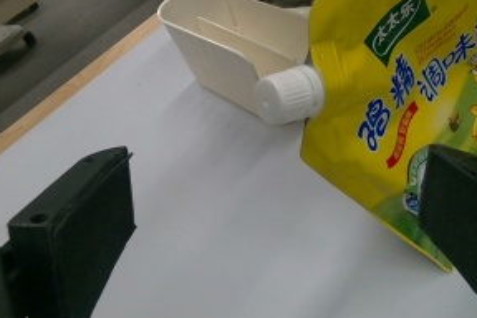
- the white cap span across: 2.6 centimeters
